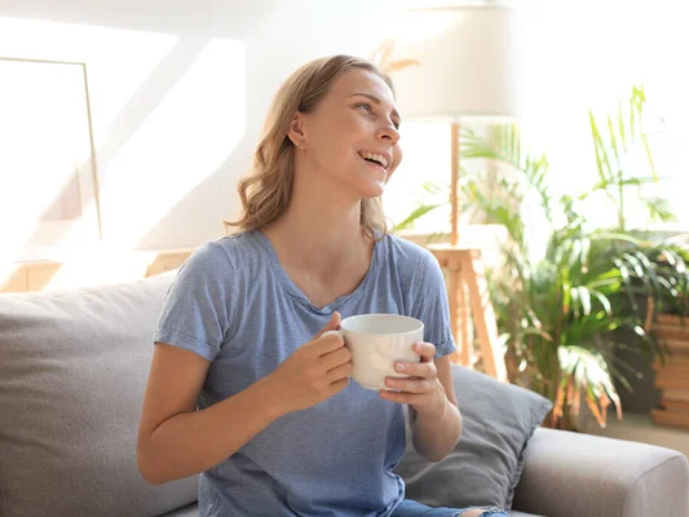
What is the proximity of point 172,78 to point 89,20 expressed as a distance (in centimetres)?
32

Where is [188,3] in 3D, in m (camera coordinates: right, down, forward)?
(-0.48, -0.79, 2.67)

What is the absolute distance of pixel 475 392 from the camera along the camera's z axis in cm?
194

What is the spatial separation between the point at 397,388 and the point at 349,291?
15.0 inches

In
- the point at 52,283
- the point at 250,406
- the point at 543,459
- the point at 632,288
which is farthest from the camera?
the point at 632,288

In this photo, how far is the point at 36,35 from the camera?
2269 millimetres

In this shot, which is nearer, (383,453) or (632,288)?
(383,453)

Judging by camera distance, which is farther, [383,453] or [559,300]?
[559,300]

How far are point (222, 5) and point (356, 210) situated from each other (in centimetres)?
153

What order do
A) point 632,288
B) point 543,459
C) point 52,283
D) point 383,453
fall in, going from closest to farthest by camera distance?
point 383,453 < point 543,459 < point 52,283 < point 632,288

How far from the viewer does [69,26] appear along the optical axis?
2.35 m

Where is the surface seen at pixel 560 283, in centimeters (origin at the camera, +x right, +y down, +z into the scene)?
(84, 10, 337)

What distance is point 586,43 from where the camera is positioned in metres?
3.83

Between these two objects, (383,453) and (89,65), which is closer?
(383,453)

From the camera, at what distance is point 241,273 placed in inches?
53.1

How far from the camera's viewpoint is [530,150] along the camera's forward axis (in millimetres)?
3863

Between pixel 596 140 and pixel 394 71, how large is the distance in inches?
39.6

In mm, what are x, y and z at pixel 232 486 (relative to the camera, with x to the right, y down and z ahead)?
(-175, 355, 1346)

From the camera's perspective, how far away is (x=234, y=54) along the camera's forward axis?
111 inches

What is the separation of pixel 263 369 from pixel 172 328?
0.17m

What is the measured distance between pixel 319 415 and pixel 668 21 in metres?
2.94

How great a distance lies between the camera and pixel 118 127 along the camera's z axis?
248cm

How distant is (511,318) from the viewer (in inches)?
140
